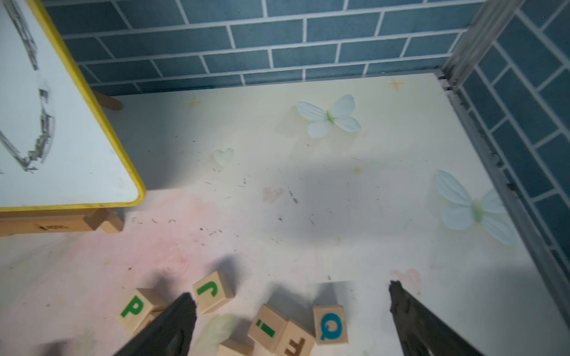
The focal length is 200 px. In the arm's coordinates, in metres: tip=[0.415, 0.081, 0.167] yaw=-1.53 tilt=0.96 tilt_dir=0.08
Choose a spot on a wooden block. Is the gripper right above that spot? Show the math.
Wooden block: pixel (212, 289)
Going straight down, the gripper lands at: (295, 298)
Gap right in the image: about -0.087 m
Gap up in the image: about 0.007 m
Image right, in the arm's axes = (cos(yaw), sin(yaw)) = (cos(-1.53), sin(-1.53)) = (0.041, -0.999)
Image up, in the arm's axes = (-sin(yaw), cos(yaw)) = (0.999, 0.041)
Move = gap right * image right + gap up * image up = -0.087 * (0.041, -0.999) + 0.007 * (0.999, 0.041) = (0.003, 0.087) m
Goal = tip + move = (0.415, 0.081) + (0.003, 0.087) = (0.418, 0.168) m
Distance to move = sqrt(0.003^2 + 0.087^2) = 0.087 m
Lined up (within 0.02 m)? 0.087 >= 0.02, so no
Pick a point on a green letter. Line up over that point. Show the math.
Green letter: pixel (135, 306)
Going straight down, the gripper lands at: (295, 298)
Gap right in the image: about -0.166 m
Gap up in the image: about -0.008 m
Image right, in the arm's axes = (cos(yaw), sin(yaw)) = (cos(-1.53), sin(-1.53)) = (0.041, -0.999)
Image up, in the arm's axes = (-sin(yaw), cos(yaw)) = (0.999, 0.041)
Move = gap right * image right + gap up * image up = -0.166 * (0.041, -0.999) + (-0.008) * (0.999, 0.041) = (-0.015, 0.166) m
Goal = tip + move = (0.415, 0.081) + (-0.015, 0.166) = (0.400, 0.247) m
Distance to move = sqrt((-0.015)^2 + 0.166^2) = 0.167 m
Lined up already (within 0.02 m)? 0.167 >= 0.02, so no
